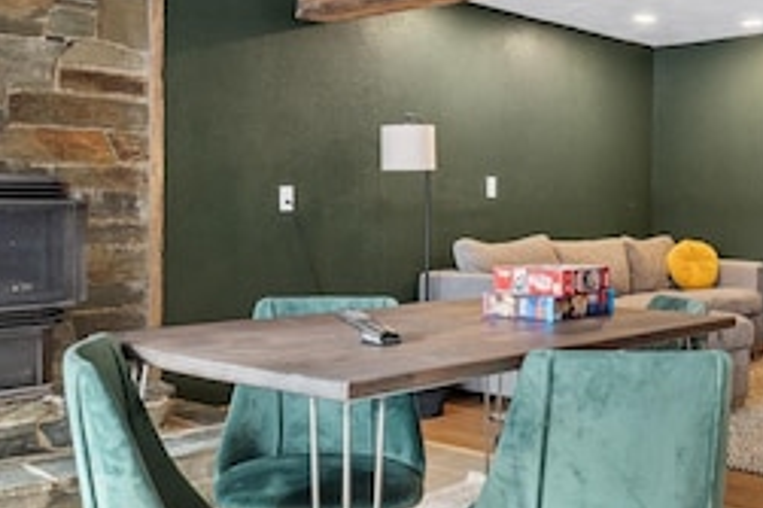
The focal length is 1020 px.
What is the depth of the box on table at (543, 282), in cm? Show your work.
Edge pixels: (493, 280), (610, 280)
Actual size: about 29.1 cm
Apparent size = 610 - 493 = 117 px
Distance = focal length * actual size / apparent size = 1020 * 29.1 / 117 = 253.7 cm
